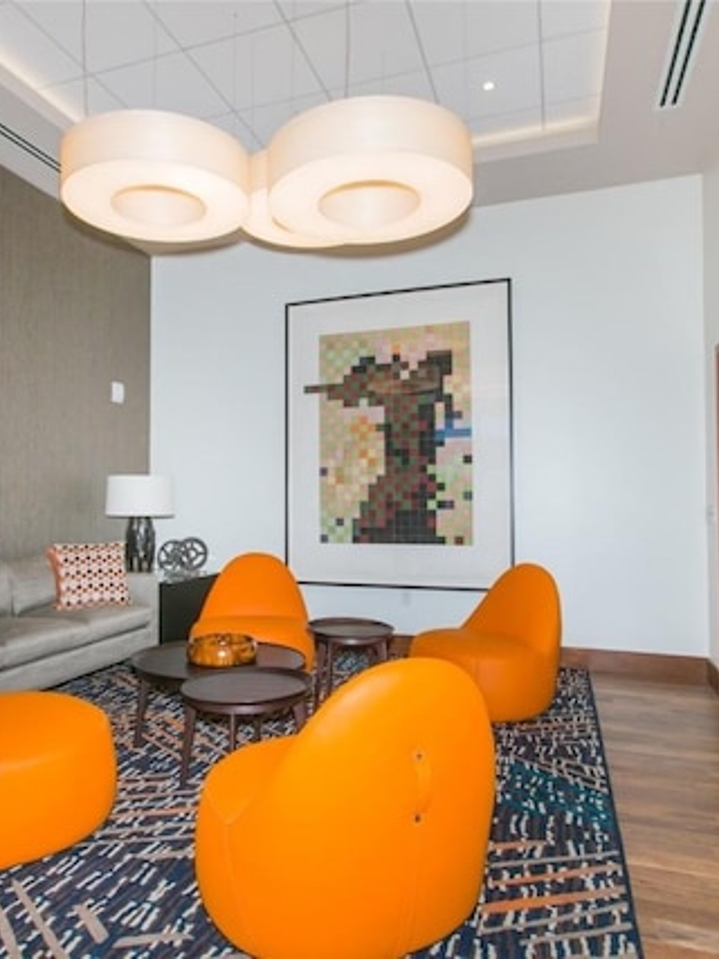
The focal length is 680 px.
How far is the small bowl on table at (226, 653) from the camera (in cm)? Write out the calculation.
Endpoints: (186, 650), (257, 650)
Actual span ~ 31.2 cm
Span in the image = 257 - 186 = 71 px
Depth = focal length * actual span / span in the image = 680 * 31.2 / 71 = 298.8 cm
